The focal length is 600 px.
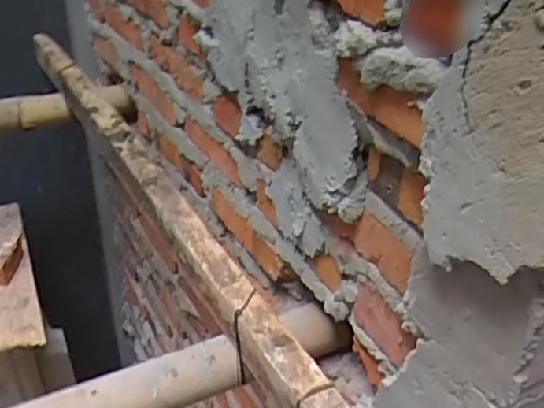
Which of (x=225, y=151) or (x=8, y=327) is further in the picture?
(x=8, y=327)

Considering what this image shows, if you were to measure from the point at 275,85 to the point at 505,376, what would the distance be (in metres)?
0.35

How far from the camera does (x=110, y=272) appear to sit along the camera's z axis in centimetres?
152.4

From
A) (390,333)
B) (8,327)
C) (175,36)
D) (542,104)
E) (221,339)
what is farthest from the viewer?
(8,327)

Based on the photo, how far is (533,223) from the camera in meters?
0.35

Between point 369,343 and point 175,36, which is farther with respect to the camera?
point 175,36

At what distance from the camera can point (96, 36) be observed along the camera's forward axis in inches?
47.25

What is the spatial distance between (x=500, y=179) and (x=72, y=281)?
134.8 cm

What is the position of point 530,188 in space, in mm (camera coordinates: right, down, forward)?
(149, -9, 341)

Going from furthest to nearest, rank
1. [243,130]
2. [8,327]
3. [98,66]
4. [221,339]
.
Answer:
[98,66]
[8,327]
[243,130]
[221,339]

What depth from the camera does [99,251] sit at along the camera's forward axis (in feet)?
4.92

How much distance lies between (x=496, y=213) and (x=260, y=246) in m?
0.44

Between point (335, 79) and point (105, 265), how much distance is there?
1144 mm

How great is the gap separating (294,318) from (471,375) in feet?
0.84

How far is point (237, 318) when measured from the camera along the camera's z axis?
63.1 centimetres

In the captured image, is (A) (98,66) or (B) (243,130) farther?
(A) (98,66)

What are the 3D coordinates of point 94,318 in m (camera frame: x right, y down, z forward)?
(-0.466, 0.300, 1.574)

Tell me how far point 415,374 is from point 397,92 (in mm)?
250

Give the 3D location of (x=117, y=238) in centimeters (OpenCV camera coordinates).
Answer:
(-37.5, 8.3, 145.6)

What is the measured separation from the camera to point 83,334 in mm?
1578

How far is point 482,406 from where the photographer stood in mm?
462

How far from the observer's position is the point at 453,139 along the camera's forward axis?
390mm

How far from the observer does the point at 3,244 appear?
1.10 meters
